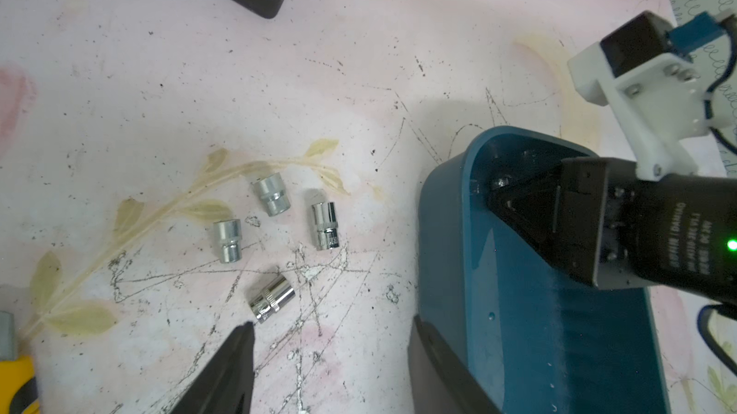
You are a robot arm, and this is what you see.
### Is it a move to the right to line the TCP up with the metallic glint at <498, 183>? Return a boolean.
true

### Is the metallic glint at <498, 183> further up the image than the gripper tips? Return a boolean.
true

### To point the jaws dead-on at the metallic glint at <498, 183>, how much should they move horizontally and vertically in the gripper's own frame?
right: 13.9 cm; down: 4.1 cm

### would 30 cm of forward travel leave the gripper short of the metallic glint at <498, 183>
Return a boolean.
false

